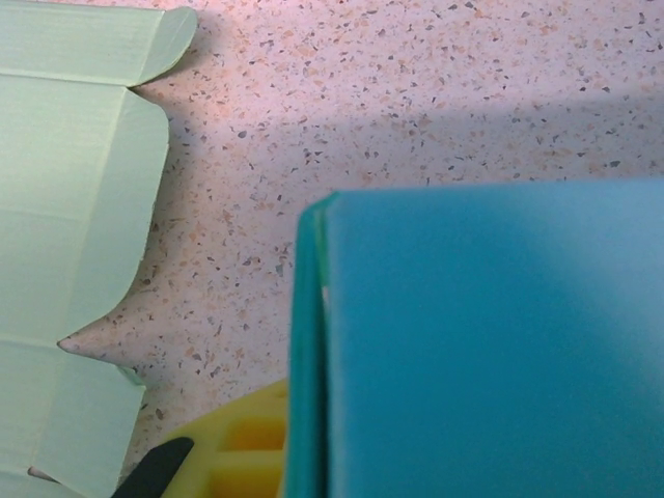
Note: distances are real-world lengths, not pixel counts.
Please give distance of the point at (24, 444) from the point at (426, 112).
18.2 cm.
So how far away from us is the point at (426, 112) in this picture?
15.5 cm.
Range to the point at (24, 444)?
13.2 cm.
For this image, determine the depth of the point at (538, 121).
15.0 cm.
For this image, is the camera closer to the point at (267, 483) or not, when compared with the point at (263, 216)?
Yes.
Depth reading at the point at (295, 36)?
16.9 cm.
Kindly provide the distance between the point at (263, 216) and the point at (538, 121).
10.9 cm.
